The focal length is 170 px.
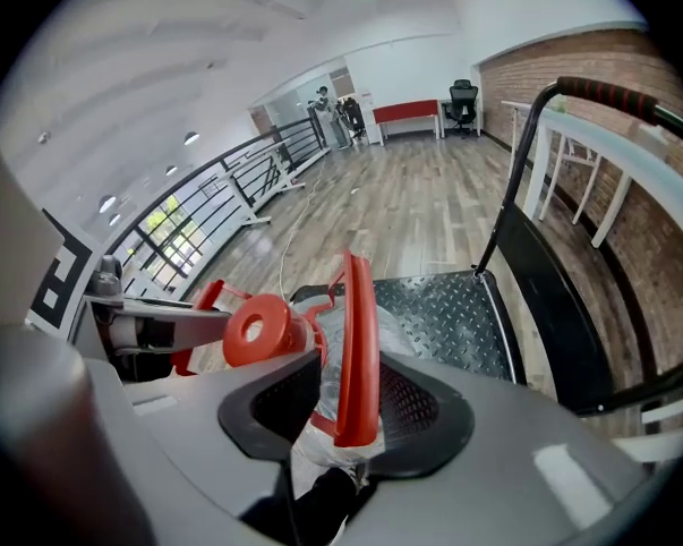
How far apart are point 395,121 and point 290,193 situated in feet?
5.985

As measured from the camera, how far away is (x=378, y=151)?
1714mm

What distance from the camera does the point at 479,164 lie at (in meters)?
0.928

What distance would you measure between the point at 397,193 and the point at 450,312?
855 mm

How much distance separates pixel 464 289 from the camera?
0.358 meters

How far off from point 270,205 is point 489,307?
5.963ft

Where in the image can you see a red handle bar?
(357, 347)

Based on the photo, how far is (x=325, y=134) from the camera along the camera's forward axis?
2.469m

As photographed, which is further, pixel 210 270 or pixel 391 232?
pixel 210 270

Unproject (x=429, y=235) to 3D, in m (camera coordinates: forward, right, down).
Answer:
(0.658, 0.372, -0.161)

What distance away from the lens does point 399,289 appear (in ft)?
1.389

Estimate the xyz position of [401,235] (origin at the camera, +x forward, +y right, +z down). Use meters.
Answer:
(0.712, 0.264, -0.168)

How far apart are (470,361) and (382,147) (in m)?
2.320

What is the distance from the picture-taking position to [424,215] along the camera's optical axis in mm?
747

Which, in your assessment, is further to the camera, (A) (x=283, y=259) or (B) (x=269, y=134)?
(B) (x=269, y=134)

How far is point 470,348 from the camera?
278mm

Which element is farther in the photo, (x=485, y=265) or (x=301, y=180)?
(x=301, y=180)

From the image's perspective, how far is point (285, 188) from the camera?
166.2cm
